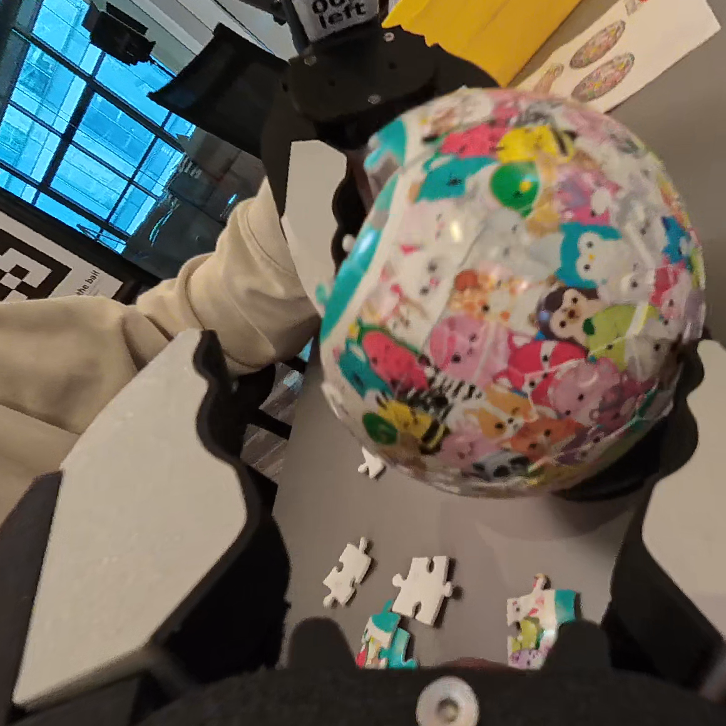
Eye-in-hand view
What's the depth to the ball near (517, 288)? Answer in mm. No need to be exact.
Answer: 103 millimetres
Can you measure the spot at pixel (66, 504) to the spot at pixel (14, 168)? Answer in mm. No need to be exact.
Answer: 6523 millimetres
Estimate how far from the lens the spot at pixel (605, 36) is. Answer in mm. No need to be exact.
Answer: 353 millimetres
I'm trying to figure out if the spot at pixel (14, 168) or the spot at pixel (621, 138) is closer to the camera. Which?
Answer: the spot at pixel (621, 138)
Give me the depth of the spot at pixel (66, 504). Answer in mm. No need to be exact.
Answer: 83 millimetres
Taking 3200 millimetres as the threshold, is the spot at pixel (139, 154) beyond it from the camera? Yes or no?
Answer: yes
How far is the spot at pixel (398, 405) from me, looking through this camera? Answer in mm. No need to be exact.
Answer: 122 millimetres
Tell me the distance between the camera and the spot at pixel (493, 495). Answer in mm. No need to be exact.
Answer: 134 millimetres
